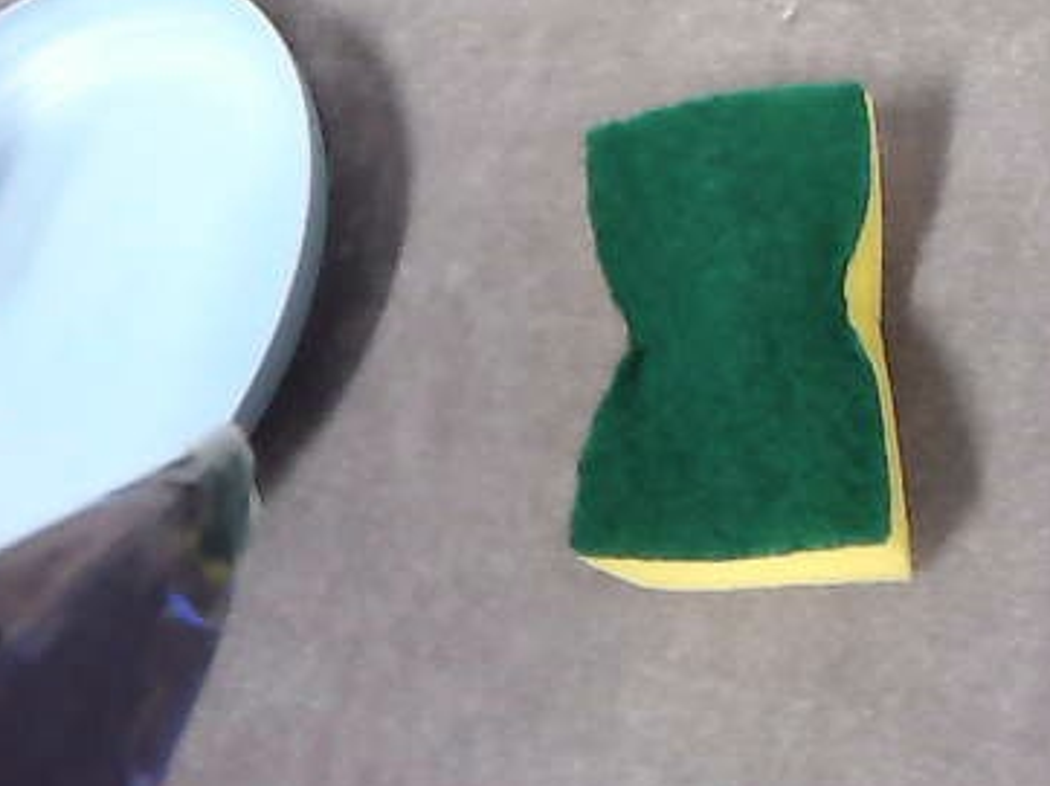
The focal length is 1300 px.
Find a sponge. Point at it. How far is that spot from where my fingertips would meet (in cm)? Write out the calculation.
Where the fingertips would meet: pixel (689, 472), depth: about 13.4 cm
Sponge: pixel (741, 453), depth: about 25.5 cm
Forward = object depth - fingertip depth = 25.5 - 13.4 = 12.1 cm
Right of the fingertips: about 1.0 cm
Down from the fingertips: about 2.0 cm
Total distance = sqrt(forward^2 + right^2 + down^2) = sqrt(12.1^2 + 1.0^2 + 2.0^2) = 12.3 cm
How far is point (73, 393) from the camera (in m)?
0.366
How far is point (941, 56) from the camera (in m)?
0.310
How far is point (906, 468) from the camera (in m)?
0.276
